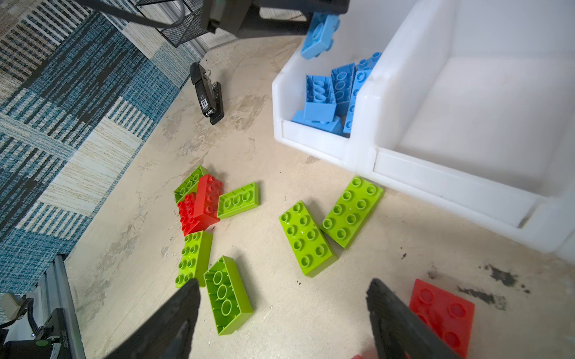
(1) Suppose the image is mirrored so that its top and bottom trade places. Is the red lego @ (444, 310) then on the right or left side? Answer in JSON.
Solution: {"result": "right"}
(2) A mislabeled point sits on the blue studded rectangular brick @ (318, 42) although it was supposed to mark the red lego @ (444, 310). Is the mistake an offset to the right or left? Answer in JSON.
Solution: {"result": "left"}
